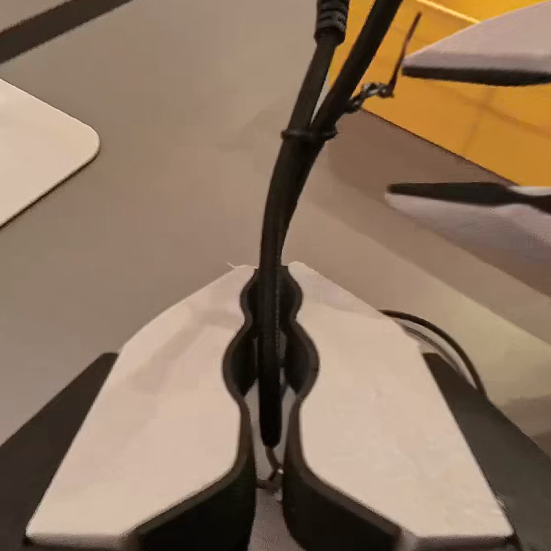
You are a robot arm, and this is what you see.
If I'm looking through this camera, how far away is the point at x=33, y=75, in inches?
Depth: 17.5 in.
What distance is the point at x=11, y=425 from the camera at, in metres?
About 0.254 m from the camera.
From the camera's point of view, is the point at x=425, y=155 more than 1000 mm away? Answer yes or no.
no
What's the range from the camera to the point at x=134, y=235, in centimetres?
Looks like 33.9 cm.
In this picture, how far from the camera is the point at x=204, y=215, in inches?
13.9 in, roughly.
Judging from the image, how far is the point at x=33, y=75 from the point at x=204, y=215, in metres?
It comes to 0.229 m.
